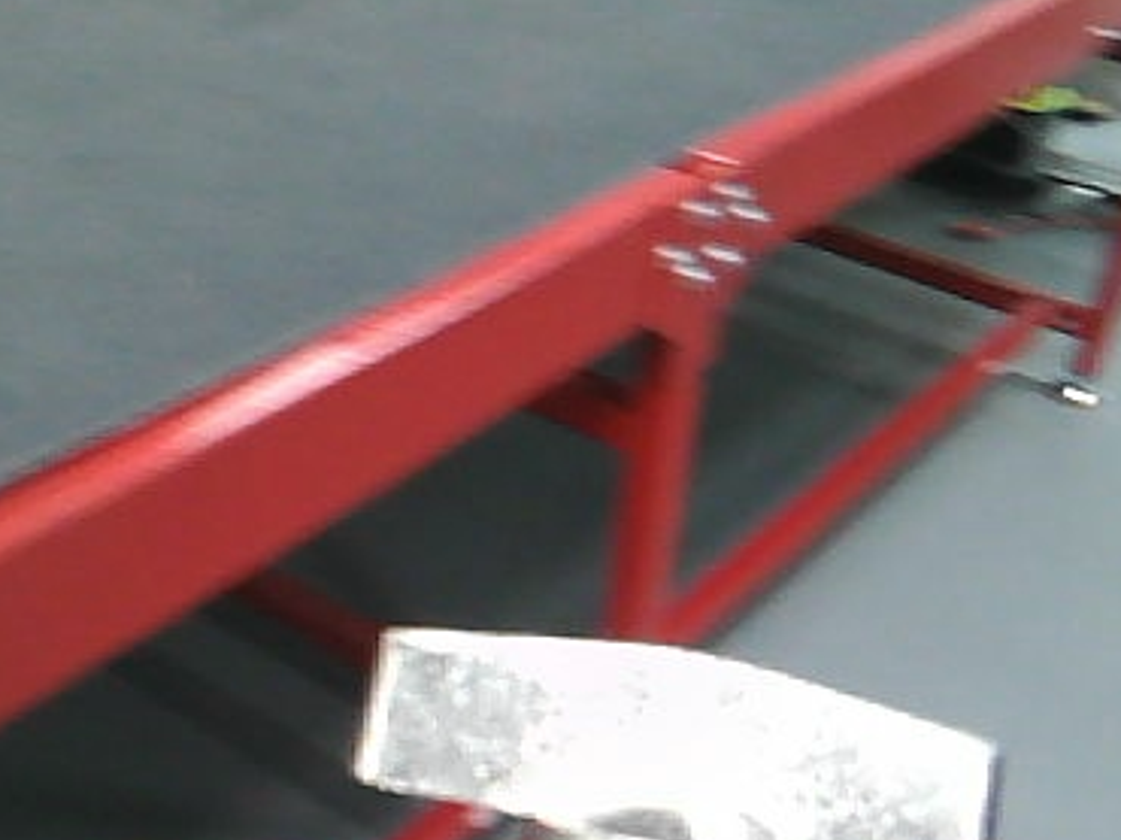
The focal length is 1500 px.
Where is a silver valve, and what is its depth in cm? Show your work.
Pixel: (686, 777)
Endpoints: (361, 740), (988, 827)
Size in pixels = √((988 − 361)² + (827 − 740)²) = 633 px
Real size ≈ 5.3 cm
Distance from the camera = focal length × real size ÷ size in pixels = 1500 × 5.3 ÷ 633 = 12.6 cm
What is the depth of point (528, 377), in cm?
93.2
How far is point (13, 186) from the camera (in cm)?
98.6
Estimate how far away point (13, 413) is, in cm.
75.8
